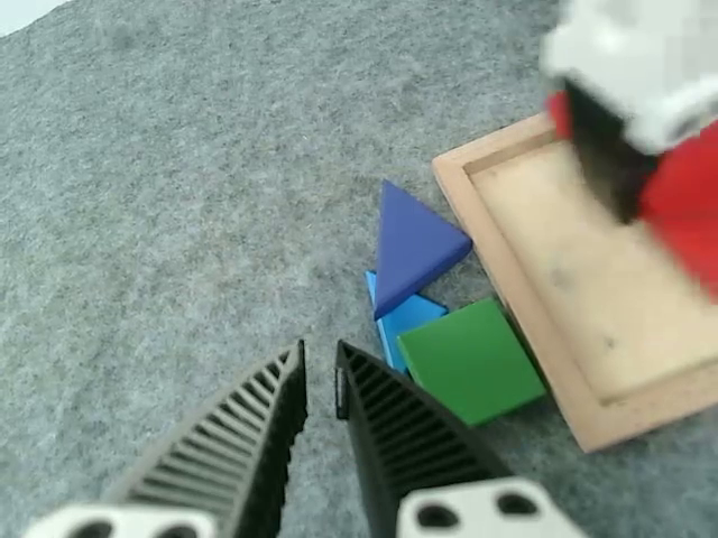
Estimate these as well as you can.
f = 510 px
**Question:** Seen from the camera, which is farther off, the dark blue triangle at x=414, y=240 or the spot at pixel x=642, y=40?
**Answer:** The dark blue triangle at x=414, y=240.

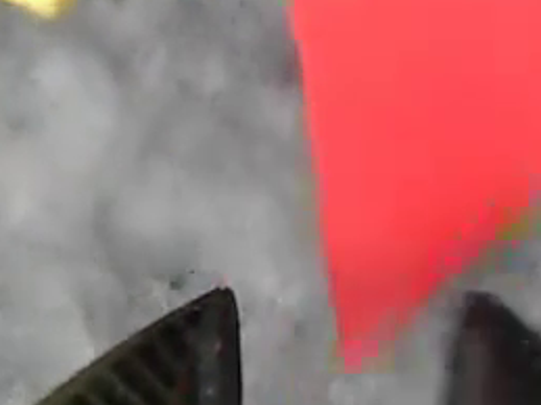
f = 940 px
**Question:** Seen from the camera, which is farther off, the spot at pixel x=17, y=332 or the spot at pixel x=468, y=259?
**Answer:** The spot at pixel x=17, y=332.

